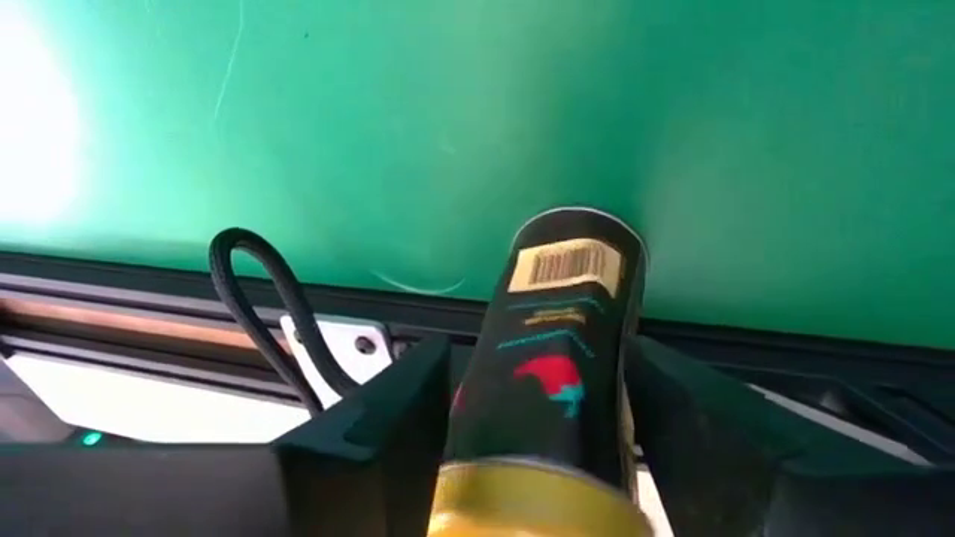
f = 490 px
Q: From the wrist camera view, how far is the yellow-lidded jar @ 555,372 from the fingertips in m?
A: 0.01 meters
